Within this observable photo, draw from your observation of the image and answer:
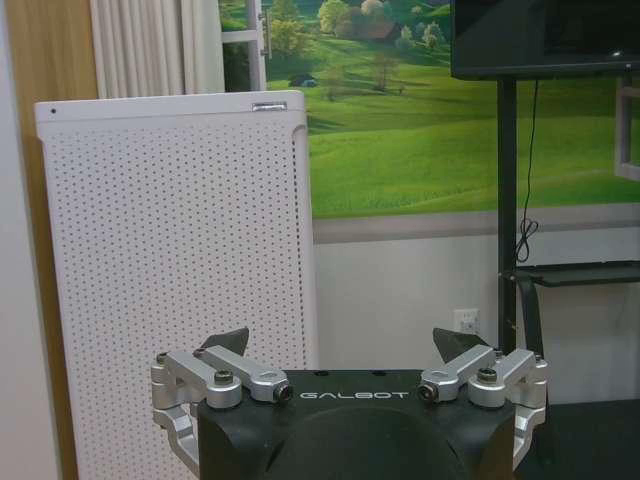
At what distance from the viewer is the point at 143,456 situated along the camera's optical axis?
2.895 feet

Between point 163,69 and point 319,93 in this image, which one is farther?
point 319,93

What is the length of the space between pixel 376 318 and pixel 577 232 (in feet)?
2.473

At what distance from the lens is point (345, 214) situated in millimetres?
1347

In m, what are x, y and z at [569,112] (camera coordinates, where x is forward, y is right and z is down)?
(1.303, 0.826, -0.443)

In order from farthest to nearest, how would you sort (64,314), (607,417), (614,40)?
1. (607,417)
2. (614,40)
3. (64,314)

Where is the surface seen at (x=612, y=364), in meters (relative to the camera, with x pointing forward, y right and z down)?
(1.410, 1.049, 0.429)

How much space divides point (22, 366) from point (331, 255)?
0.890 metres

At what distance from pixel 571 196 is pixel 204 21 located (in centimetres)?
130.2

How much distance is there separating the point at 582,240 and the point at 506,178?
1.376ft

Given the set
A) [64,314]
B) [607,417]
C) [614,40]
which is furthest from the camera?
[607,417]

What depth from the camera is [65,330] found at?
85.3 cm

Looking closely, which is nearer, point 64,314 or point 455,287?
point 64,314

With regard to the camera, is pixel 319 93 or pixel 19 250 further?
pixel 319 93

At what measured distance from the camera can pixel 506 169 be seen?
1191 millimetres

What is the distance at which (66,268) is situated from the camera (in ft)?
2.739

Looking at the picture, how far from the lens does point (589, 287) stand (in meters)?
1.372

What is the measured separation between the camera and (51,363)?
0.899 meters

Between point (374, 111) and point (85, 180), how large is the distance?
34.83 inches

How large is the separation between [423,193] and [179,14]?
3.042 feet

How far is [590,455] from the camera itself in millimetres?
1115

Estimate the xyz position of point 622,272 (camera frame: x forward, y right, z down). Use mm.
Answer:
(1141, 878, 79)

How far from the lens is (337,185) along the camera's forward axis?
52.57 inches
